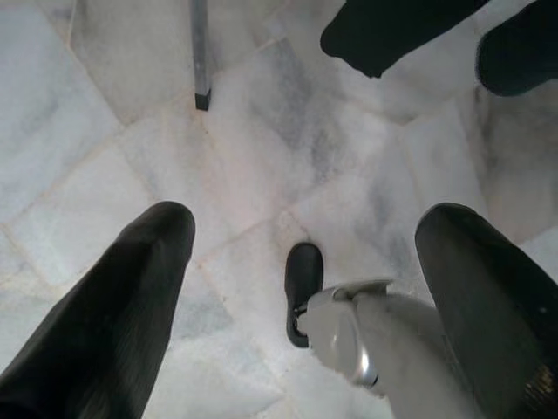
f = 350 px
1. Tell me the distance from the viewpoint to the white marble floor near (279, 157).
0.630 m.
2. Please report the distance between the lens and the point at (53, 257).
About 0.632 m from the camera.
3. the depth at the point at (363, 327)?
Roughly 0.288 m from the viewpoint.
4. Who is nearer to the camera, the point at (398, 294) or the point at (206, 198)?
The point at (398, 294) is in front.
